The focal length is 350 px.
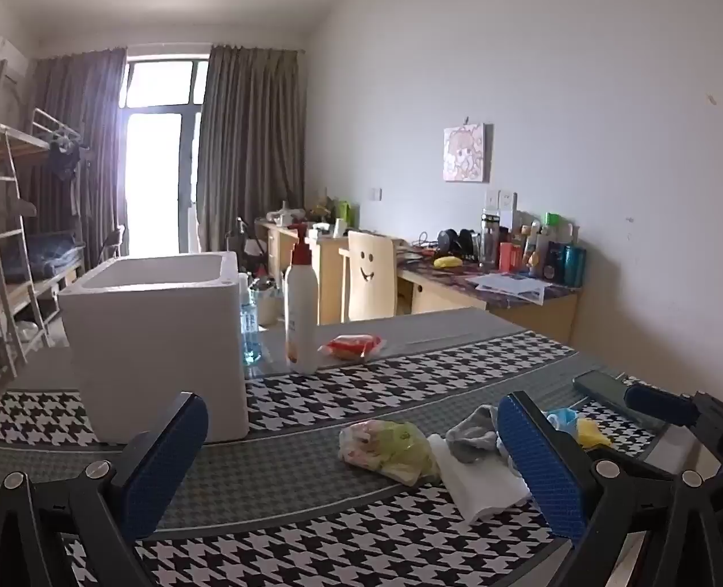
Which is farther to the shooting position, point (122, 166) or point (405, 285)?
point (122, 166)

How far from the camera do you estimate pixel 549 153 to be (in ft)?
3.94

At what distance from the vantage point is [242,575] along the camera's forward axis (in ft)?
0.55

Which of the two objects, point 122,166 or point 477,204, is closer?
point 477,204

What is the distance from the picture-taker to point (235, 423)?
0.31 meters

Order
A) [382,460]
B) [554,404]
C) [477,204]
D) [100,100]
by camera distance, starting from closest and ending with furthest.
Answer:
[382,460] → [554,404] → [477,204] → [100,100]

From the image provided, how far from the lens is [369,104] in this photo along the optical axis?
238.9 cm

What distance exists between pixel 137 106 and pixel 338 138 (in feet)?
7.68

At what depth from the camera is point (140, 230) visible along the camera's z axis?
323.7cm

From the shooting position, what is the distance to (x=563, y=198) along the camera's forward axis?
1182mm

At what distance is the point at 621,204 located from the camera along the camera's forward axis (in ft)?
3.15

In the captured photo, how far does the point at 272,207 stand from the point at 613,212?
11.088 feet

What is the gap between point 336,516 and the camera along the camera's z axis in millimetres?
236

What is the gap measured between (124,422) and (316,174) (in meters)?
3.46

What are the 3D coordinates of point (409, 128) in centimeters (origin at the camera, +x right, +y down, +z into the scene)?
(30.2, -102.6, 200.6)

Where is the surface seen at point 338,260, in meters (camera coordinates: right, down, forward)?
(-0.127, -0.189, 1.989)

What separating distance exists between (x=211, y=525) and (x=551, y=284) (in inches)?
48.37

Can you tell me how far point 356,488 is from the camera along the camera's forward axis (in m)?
0.27

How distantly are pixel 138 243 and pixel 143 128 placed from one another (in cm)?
128.1

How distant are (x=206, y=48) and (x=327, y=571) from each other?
169.85 inches

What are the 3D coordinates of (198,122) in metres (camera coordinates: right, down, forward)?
(-1.779, -1.884, 3.240)

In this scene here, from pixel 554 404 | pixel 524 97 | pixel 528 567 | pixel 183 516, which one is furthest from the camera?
pixel 524 97

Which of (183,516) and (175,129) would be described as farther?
(175,129)
